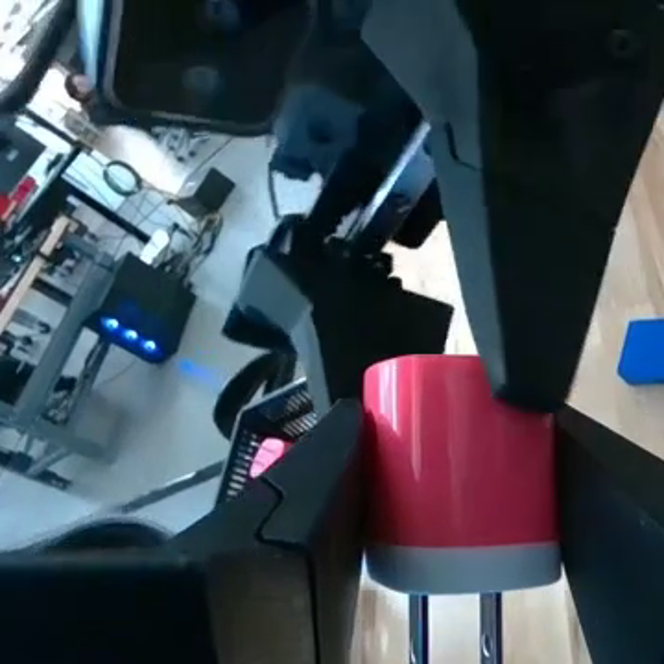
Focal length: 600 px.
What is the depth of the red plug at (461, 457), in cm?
8.3
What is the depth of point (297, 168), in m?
0.16
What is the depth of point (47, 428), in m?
3.23
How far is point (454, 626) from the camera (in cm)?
33.9
